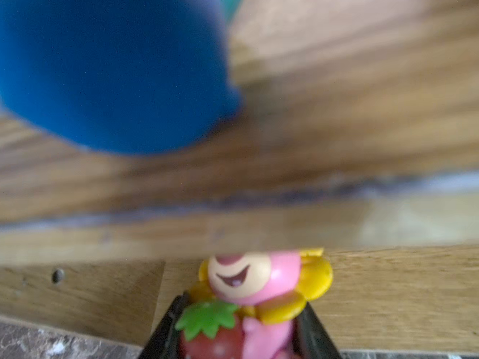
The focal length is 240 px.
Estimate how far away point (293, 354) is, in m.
0.07
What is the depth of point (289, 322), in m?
0.08
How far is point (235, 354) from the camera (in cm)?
6.6
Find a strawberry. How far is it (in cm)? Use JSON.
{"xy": [210, 349], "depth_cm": 6.6}
